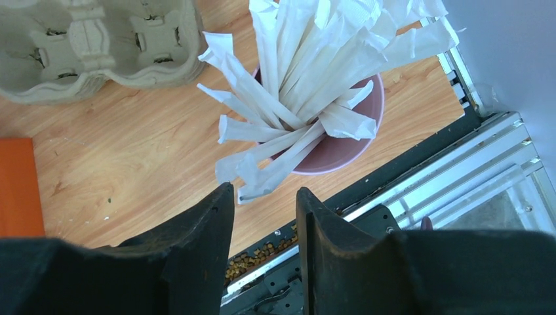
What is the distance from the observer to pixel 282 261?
39.9 cm

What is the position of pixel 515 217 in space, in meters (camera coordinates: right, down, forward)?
(0.344, 0.088, 0.399)

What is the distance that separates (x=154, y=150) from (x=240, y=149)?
4.35 inches

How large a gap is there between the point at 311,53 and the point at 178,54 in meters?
0.22

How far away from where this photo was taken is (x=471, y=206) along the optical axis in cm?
39.4

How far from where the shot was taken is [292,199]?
0.38 metres

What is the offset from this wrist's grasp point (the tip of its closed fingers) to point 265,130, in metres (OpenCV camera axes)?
(0.000, -0.034, 0.027)

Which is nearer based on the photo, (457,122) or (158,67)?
(158,67)

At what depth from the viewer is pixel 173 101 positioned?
353mm

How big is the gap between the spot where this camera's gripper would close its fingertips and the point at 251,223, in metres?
0.25

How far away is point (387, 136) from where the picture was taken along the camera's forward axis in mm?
373

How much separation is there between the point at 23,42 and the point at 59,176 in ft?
0.53

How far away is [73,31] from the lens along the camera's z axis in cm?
26.7

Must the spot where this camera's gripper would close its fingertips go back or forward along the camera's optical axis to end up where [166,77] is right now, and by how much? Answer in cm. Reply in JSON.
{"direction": "forward", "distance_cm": 12.7}

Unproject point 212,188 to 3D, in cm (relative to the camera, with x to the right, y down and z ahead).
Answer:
(-8.3, 4.2, 37.3)

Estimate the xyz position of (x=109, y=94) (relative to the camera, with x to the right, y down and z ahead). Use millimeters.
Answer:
(-206, -77, 348)

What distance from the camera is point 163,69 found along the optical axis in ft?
0.91

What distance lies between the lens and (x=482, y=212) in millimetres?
396

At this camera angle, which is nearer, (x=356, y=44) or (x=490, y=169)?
(x=356, y=44)

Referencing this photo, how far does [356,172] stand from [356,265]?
347 millimetres

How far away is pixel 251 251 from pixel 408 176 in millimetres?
245

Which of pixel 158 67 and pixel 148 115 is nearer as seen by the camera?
pixel 158 67

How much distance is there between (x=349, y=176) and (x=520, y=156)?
241 millimetres

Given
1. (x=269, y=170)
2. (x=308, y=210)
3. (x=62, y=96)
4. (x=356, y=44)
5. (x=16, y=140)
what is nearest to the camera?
(x=308, y=210)

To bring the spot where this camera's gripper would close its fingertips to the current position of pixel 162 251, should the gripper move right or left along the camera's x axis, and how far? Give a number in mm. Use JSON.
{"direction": "left", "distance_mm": 19}

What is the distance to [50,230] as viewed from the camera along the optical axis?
0.37 meters

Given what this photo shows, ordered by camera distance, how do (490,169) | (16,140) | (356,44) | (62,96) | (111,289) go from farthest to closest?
1. (490,169)
2. (16,140)
3. (62,96)
4. (356,44)
5. (111,289)
